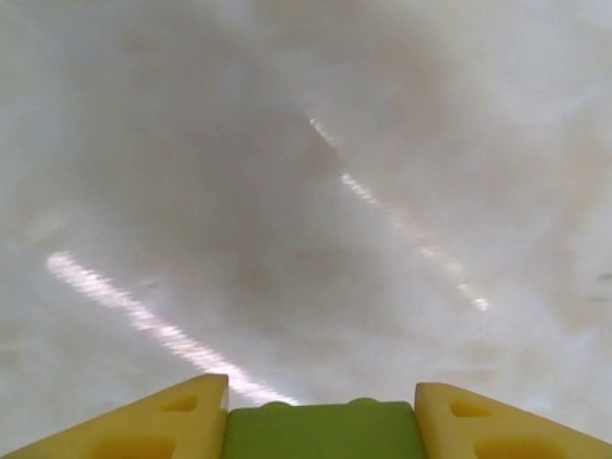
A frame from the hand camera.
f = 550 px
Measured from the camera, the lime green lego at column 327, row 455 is 7.7 centimeters away.
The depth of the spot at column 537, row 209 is 13.5 centimeters.
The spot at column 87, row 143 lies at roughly 10.9 centimeters from the camera.
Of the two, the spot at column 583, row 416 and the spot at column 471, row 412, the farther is the spot at column 583, row 416.
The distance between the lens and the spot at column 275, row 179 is 11.9 centimeters.
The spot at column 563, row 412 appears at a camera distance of 16.3 centimeters.
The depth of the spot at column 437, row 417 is 7.8 centimeters.
